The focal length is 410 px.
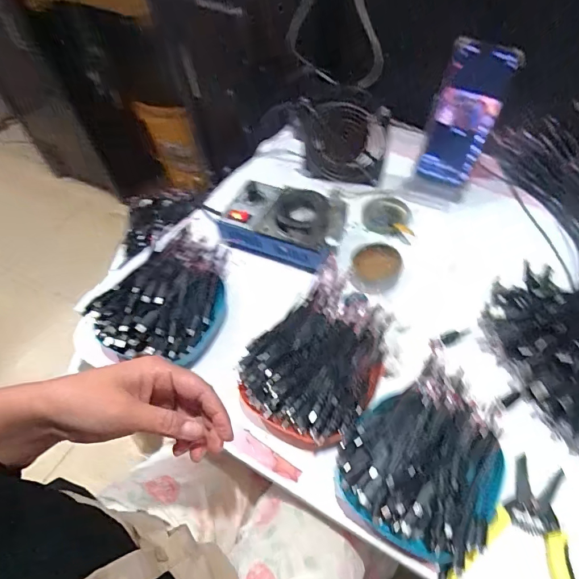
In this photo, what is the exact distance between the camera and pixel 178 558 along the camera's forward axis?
326mm

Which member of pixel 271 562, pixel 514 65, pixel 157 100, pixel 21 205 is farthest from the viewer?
pixel 21 205

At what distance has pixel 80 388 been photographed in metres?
0.31

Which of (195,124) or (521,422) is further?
(195,124)

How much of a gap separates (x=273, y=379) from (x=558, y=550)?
296mm

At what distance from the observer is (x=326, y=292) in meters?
0.47

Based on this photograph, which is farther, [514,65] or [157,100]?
[157,100]

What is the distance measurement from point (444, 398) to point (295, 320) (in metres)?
0.17

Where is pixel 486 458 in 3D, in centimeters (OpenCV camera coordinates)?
(17.8, 15.3, 34.3)

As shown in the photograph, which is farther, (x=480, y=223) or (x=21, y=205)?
(x=21, y=205)

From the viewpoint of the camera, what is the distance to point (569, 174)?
604mm

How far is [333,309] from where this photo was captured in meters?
0.46

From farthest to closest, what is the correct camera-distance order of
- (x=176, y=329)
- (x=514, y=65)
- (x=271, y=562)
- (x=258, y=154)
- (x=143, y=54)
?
(x=143, y=54)
(x=258, y=154)
(x=514, y=65)
(x=176, y=329)
(x=271, y=562)

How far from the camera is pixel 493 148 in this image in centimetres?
64.5

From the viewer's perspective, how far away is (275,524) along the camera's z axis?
0.40 metres

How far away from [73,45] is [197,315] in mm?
935

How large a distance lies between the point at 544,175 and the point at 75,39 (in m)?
1.04

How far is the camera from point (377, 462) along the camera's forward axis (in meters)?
0.35

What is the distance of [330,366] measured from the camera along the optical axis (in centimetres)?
41.5

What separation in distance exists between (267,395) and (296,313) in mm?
102

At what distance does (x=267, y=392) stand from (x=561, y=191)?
52.2 centimetres

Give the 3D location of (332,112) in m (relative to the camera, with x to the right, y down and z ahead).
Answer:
(0.061, -0.230, 0.614)

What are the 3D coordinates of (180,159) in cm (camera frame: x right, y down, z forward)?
(-31.5, -36.2, 134.4)
